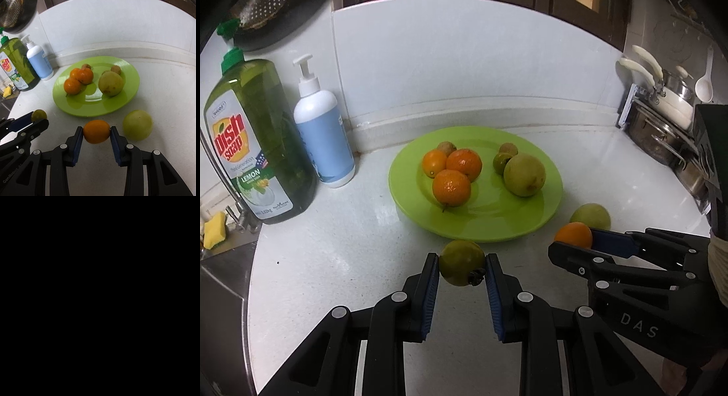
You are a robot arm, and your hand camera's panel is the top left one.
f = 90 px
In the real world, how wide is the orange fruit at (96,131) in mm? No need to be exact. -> Looks like 33mm.
